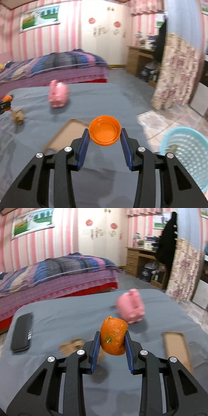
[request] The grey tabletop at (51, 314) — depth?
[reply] 31.0 cm.
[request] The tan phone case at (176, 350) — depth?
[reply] 19.1 cm.
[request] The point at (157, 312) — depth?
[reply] 31.8 cm.
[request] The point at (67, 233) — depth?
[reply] 200.2 cm.
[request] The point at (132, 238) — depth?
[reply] 231.6 cm.
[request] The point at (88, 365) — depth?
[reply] 6.4 cm.
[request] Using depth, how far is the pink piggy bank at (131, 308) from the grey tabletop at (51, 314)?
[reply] 26.3 cm.
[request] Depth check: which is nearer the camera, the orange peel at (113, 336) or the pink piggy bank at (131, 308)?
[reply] The orange peel.
